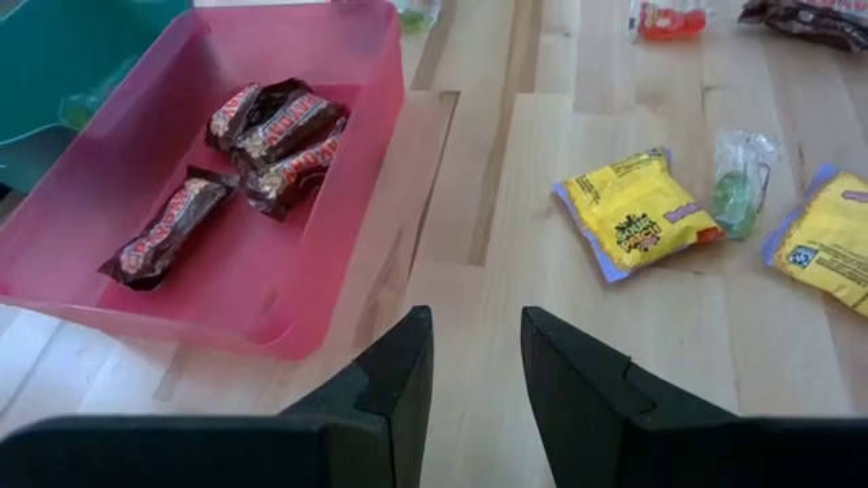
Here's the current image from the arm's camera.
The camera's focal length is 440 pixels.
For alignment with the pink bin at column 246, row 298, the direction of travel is left.
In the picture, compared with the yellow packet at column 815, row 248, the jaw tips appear lower.
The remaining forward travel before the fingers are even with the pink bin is 152 millimeters.
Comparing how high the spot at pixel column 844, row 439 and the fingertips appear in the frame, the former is lower.
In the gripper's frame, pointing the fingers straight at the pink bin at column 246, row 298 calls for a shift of 131 millimeters left and 69 millimeters down.
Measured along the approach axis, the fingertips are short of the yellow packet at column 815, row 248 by 118 millimeters.
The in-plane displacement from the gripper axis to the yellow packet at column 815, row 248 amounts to 188 millimeters right and 23 millimeters down.
